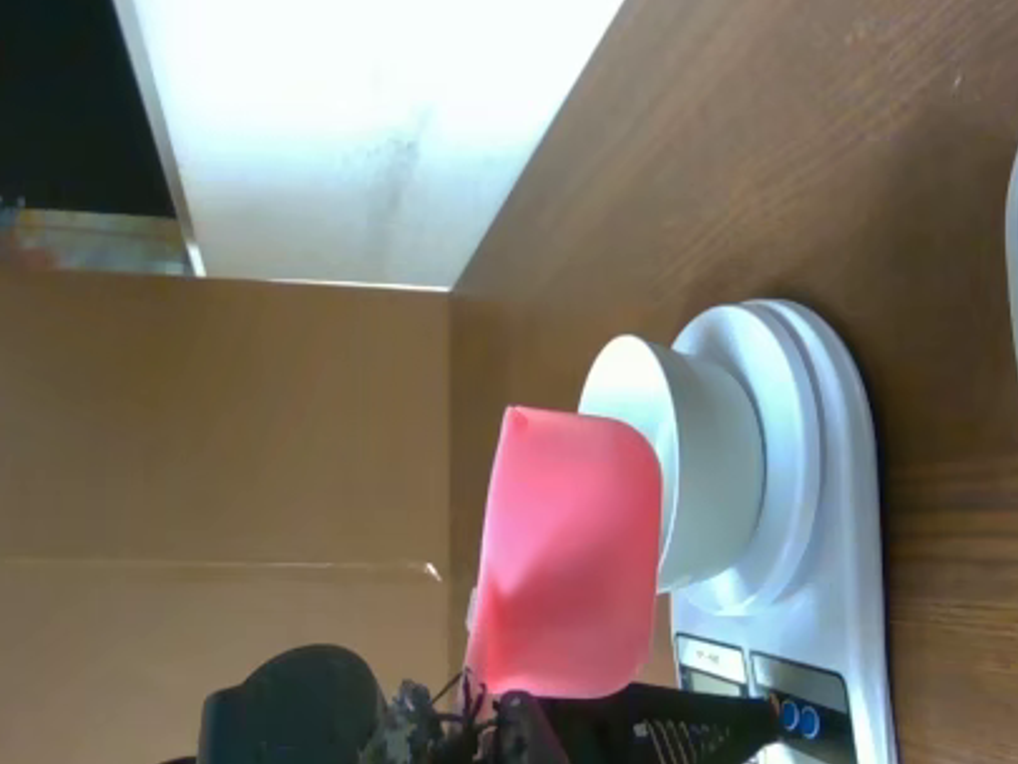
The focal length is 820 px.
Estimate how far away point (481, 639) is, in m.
0.105
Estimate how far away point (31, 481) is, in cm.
108.1
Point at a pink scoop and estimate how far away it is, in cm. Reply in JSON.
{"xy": [564, 619], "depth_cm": 10.4}
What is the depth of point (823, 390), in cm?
32.4
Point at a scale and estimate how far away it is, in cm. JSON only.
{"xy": [775, 622], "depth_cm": 35.3}
